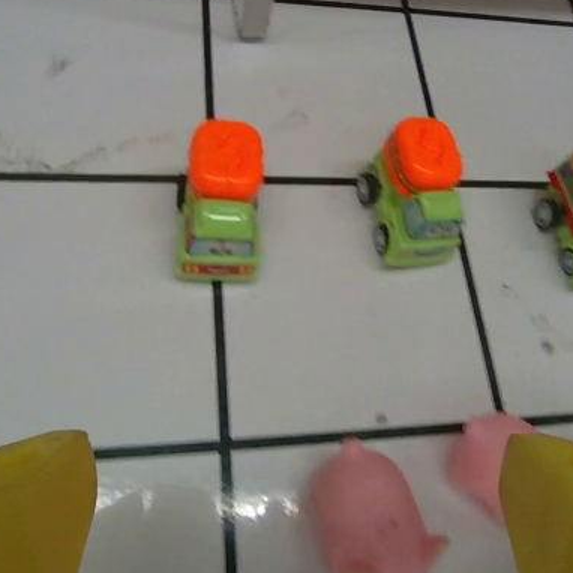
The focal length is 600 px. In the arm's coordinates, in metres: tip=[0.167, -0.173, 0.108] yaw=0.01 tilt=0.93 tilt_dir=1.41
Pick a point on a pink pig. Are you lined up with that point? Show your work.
Pink pig: at (377, 548)
Where the gripper would land if lowered straight down: (225, 495)
Offset right in the image ≈ 0.040 m
Offset up in the image ≈ -0.014 m
Image right, in the arm's axes = (cos(yaw), sin(yaw)) = (cos(0.01), sin(0.01)) = (1.000, 0.010)
Image up, in the arm's axes = (-sin(yaw), cos(yaw)) = (-0.010, 1.000)
Move = offset right · image right + offset up · image up = 0.040 · (1.000, 0.010) + (-0.014) · (-0.010, 1.000) = (0.040, -0.014) m
New position = tip + move = (0.167, -0.173) + (0.040, -0.014) = (0.207, -0.187) m
Distance to move = √(0.040² + (-0.014)²) = 0.042 m
Lined up (within 0.02 m)? 0.042 ≥ 0.02, so no
